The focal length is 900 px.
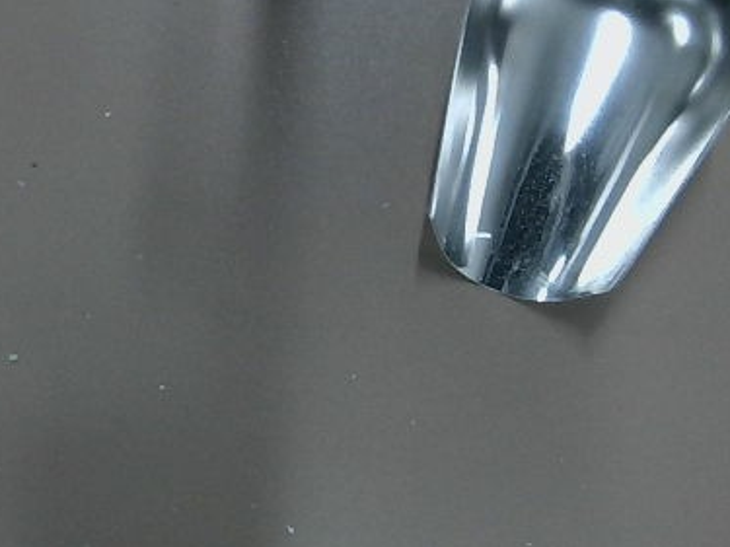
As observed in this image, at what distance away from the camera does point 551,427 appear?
333mm

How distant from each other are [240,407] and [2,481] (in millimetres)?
90

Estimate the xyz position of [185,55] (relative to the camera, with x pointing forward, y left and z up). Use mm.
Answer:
(336, 68, 83)

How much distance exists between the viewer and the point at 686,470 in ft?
1.098

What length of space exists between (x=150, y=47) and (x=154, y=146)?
3.9cm

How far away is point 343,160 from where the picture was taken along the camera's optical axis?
1.103 feet

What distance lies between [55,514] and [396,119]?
191 millimetres

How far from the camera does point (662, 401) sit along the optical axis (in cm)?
33.6

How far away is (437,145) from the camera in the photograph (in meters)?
0.338

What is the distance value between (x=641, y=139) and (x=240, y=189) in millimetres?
144

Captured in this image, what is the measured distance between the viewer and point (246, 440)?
0.327 metres

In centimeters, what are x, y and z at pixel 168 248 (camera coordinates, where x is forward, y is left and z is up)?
(33.0, 7.3, 0.9)

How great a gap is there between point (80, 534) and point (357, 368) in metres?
0.116

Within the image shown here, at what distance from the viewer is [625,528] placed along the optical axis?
332 millimetres

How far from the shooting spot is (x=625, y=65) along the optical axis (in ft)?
1.042

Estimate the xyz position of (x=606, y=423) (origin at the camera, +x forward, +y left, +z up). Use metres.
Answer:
(0.334, -0.087, -0.054)

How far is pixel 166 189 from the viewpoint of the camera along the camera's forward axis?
331 millimetres

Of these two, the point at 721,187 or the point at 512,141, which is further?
the point at 721,187

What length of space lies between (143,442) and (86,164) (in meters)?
0.105

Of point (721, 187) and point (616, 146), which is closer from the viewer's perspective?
point (616, 146)
